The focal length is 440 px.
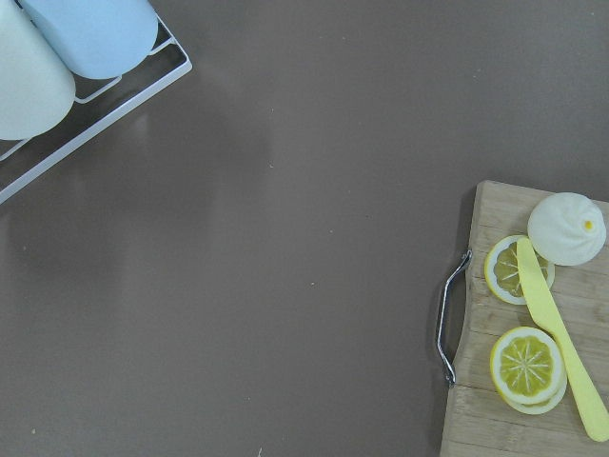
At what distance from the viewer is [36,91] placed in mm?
284

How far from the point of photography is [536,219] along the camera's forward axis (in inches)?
13.98

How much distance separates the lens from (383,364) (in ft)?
1.219

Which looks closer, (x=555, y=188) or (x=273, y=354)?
(x=273, y=354)

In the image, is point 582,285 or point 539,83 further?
point 539,83

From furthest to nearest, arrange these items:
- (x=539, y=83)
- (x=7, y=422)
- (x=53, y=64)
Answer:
(x=539, y=83) > (x=7, y=422) > (x=53, y=64)

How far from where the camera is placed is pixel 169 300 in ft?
1.224

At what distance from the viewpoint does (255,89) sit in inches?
15.63

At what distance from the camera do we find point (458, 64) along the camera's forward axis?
405 millimetres

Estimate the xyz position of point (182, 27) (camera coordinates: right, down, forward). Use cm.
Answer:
(-11.2, -18.5, 40.2)

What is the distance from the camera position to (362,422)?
0.365m

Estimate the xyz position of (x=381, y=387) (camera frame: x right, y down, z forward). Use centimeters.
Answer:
(6.3, 13.0, 36.9)

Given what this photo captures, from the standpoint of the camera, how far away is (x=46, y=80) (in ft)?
0.938

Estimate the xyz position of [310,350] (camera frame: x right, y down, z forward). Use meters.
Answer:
(0.005, 0.100, 0.371)

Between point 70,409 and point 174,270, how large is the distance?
13.9cm

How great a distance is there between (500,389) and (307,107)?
28.3 cm

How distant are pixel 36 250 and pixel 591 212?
450 millimetres

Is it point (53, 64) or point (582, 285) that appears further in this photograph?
point (582, 285)

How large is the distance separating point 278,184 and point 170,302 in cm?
13.6

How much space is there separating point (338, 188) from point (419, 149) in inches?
3.19

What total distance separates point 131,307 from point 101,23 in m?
0.217

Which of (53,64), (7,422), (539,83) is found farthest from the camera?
(539,83)

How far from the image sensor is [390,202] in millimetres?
388
